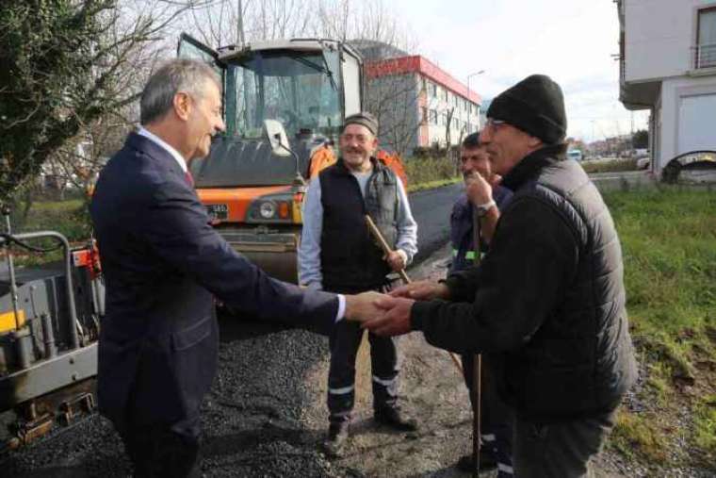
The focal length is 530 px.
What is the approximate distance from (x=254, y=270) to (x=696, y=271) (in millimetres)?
6216

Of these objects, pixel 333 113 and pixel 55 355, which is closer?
pixel 55 355

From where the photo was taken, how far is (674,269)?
6.43 metres

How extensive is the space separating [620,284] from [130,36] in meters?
9.63

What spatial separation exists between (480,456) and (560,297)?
1.74 meters

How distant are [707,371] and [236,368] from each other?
3799 mm

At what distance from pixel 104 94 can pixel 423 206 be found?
9.64m

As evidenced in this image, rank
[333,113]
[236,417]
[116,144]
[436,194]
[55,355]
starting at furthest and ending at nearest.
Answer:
[436,194] → [116,144] → [333,113] → [236,417] → [55,355]

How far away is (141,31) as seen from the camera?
931 centimetres

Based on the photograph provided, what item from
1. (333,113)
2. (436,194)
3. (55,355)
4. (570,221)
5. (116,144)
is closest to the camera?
(570,221)

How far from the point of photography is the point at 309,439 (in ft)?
11.3

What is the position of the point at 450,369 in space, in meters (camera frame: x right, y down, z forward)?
(0.77, 1.08, 4.44)

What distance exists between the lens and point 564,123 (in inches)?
72.9

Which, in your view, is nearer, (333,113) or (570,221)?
(570,221)

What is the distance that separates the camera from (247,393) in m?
4.08

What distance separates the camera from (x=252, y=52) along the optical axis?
249 inches

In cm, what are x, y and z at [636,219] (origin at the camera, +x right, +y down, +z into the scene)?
(515, -37, 989)

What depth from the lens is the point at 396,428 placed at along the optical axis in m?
3.55

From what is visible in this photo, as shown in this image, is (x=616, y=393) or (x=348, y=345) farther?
(x=348, y=345)

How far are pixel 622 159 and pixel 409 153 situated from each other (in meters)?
19.6

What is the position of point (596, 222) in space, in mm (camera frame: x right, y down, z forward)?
(765, -54, 1714)

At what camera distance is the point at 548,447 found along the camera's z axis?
1836 mm

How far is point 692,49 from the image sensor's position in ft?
71.7
